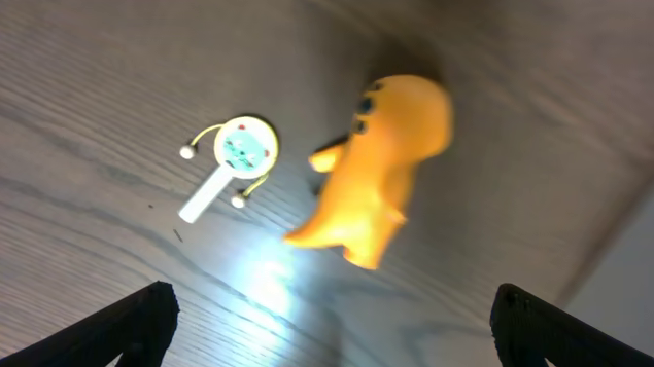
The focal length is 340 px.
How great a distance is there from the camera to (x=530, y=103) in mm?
272

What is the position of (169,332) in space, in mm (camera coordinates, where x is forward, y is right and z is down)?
(95, -45, 43)

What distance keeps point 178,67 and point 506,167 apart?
0.935 feet

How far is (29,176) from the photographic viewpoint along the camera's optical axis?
28.9cm

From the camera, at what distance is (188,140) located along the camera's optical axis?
0.925 ft

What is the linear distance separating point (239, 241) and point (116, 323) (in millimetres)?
223

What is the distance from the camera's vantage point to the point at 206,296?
30.1 centimetres

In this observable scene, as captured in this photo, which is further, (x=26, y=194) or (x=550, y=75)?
(x=26, y=194)

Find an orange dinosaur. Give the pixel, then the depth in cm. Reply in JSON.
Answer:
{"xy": [383, 167], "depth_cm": 21.9}

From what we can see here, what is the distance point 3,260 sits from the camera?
30.1 centimetres

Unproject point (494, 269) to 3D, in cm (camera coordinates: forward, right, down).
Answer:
(29.1, 14.8, 7.6)

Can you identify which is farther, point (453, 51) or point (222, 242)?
point (222, 242)

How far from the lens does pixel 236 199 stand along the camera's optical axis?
0.280 metres

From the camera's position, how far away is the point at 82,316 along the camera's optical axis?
0.307 metres

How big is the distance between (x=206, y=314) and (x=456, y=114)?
0.280m

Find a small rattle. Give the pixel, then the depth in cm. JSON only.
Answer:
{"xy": [233, 161], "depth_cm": 27.4}

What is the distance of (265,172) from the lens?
278 mm

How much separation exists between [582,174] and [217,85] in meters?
0.315

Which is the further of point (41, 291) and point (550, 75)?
point (41, 291)
